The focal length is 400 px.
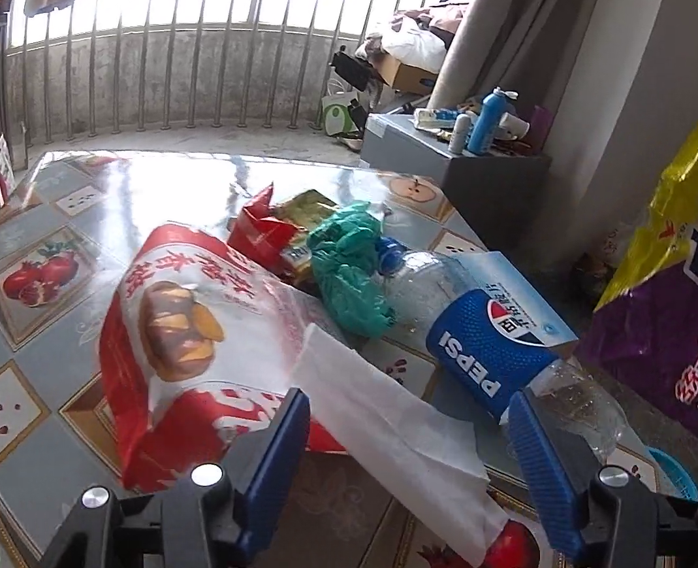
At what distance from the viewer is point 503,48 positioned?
118.6cm

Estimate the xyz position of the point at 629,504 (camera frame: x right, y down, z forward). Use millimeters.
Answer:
(52, 42, 54)

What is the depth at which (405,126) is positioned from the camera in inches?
43.69

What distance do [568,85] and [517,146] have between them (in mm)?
405

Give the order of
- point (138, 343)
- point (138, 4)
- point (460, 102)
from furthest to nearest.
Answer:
point (138, 4), point (460, 102), point (138, 343)

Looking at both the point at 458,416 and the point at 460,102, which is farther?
the point at 460,102

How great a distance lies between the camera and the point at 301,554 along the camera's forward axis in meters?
0.179

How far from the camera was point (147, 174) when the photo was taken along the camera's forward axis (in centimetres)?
48.1

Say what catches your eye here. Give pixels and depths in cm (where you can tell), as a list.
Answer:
- Pepsi bottle (483,344): 24.6 cm
- white tissue (404,441)
- fruit-patterned table (13,317)
- crumpled green plastic bag (349,271): 29.7 cm
- red snack bag (188,331): 17.5 cm

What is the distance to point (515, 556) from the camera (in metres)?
0.185

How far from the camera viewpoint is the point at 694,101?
3.426ft

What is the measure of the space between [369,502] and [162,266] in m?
0.179

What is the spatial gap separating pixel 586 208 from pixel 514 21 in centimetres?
73.3

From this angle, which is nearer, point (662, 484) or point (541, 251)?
point (662, 484)

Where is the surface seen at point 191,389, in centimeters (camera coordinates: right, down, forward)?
(-6.4, 4.1, 14.9)

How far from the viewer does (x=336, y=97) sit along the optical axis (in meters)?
2.052

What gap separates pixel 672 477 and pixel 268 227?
797 mm

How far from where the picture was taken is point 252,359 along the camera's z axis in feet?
0.582
